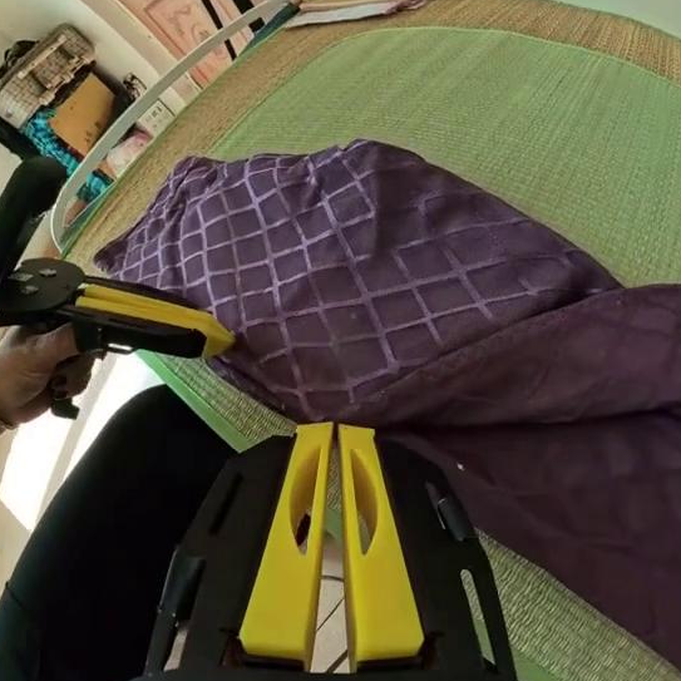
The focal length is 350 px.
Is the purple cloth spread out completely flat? No, it is bunched and partly folded over itself.
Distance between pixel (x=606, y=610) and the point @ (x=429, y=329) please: around 18.3cm
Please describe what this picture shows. Two black and yellow grippers, one of them held by a visible hand, are positioned by a dark purple cloth with a lighter grid pattern on a green and tan woven mat, with assorted items in the background.
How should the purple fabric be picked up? Pinch a raised fold or a loose edge of the fabric and lift it gently.
